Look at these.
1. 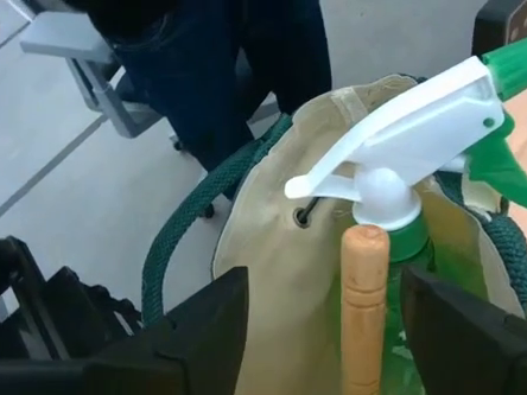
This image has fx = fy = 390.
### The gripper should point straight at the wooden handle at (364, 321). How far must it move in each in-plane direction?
0.013 meters right, then 0.018 meters down.

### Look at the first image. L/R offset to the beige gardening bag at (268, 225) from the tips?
0.019 meters left.

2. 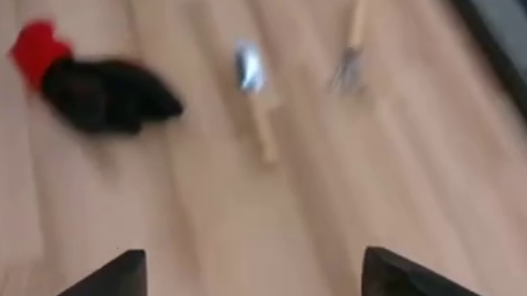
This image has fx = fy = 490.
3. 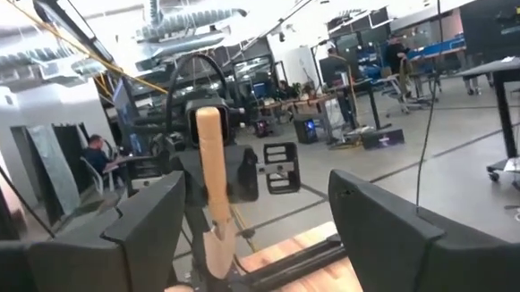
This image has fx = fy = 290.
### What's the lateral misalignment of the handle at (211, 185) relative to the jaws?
0.026 meters left.

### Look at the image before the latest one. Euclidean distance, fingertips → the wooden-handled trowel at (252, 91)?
0.443 meters.

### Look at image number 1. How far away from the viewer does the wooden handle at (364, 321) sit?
0.121 meters.

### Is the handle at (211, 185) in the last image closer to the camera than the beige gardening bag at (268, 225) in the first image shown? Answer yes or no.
No.

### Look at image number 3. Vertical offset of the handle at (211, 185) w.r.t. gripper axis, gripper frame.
0.060 meters down.

